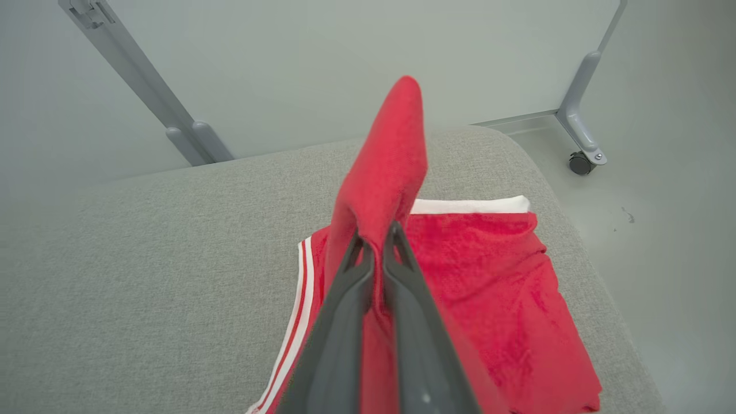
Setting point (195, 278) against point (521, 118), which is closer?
point (195, 278)

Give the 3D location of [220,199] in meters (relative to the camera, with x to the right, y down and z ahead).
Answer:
(-0.181, -0.008, 0.347)

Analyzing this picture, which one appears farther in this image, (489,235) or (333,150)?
(333,150)

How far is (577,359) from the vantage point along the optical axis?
0.634 ft

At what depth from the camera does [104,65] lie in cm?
52.8

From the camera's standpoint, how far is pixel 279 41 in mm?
538

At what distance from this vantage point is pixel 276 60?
56.8 centimetres

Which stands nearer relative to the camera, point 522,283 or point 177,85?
point 522,283

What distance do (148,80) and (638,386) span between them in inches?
33.12

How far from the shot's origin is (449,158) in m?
0.357

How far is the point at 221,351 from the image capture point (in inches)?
9.58

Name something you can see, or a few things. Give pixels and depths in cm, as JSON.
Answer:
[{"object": "caster", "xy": [579, 164], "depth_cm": 78.3}]

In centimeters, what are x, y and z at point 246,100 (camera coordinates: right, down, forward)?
(-27.1, -23.6, 63.2)

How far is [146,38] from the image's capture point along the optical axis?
0.503 meters

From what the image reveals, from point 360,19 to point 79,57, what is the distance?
54.2 centimetres

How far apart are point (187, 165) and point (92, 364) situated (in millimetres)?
619

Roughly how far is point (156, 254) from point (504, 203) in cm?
35.5

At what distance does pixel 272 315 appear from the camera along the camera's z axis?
10.11 inches
